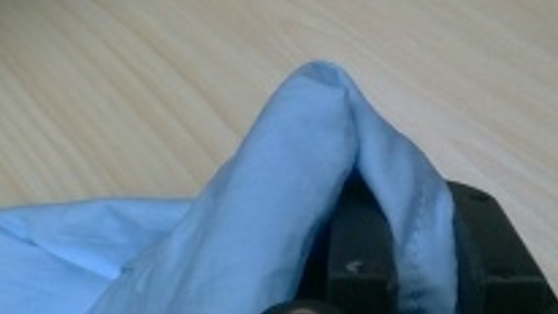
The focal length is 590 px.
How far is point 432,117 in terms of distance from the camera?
9.16 inches

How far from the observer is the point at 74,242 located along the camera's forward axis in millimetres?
225

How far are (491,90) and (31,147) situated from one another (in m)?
0.194

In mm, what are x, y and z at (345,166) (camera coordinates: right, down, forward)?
(12, 2, 106)

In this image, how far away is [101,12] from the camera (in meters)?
0.297

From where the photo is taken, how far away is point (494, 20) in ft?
0.830

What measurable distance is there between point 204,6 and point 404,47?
98 millimetres

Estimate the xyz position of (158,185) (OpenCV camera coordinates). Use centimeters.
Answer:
(-4.7, 1.2, 24.0)

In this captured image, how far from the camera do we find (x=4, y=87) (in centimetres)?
28.2

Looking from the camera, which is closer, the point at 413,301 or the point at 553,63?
the point at 413,301

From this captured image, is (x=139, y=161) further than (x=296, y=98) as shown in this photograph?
Yes

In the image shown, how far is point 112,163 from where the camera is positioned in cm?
25.0

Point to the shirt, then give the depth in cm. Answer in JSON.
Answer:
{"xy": [320, 171], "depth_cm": 10.4}

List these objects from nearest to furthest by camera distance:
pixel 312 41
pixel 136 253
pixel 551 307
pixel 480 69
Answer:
pixel 551 307 < pixel 136 253 < pixel 480 69 < pixel 312 41

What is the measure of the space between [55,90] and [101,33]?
0.116ft

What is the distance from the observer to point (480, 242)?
8.0 cm

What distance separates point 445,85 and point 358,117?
0.134 meters

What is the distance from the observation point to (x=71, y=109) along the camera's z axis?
0.269m
